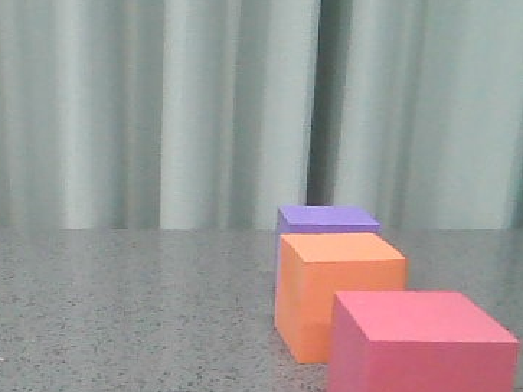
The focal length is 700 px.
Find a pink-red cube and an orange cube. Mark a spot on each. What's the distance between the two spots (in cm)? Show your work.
Pink-red cube: pixel (424, 363), depth ≈ 28.5 cm
Orange cube: pixel (322, 265), depth ≈ 38.6 cm
Gap across the image ≈ 4.6 cm
Depth gap = 38.6 - 28.5 = 10.1 cm
Straight-line distance = √(gap across the image² + depth gap²) = √(4.6² + 10.1²) = 11.1 cm
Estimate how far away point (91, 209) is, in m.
0.70
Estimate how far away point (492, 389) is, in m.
0.29
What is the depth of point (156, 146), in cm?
70.2
